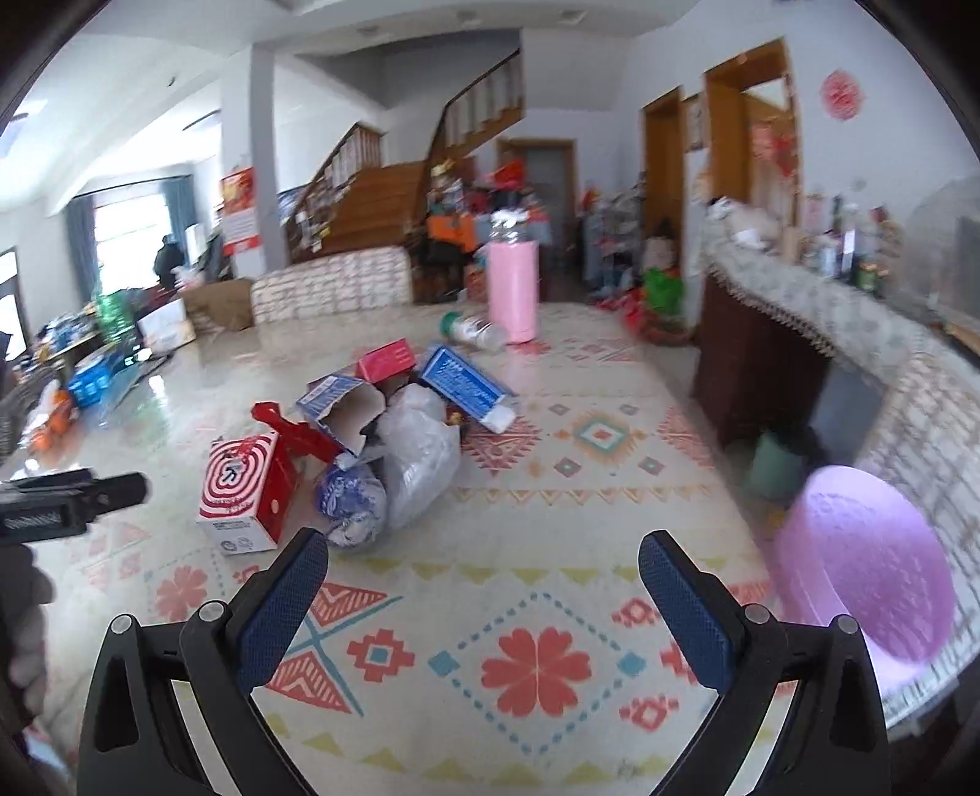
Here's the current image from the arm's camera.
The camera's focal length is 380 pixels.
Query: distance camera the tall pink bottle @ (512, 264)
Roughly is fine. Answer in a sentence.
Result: It's roughly 47 cm from the lens.
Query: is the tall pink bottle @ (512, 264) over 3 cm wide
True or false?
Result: True.
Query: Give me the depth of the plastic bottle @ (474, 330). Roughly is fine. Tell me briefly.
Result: Somewhere near 49 cm.
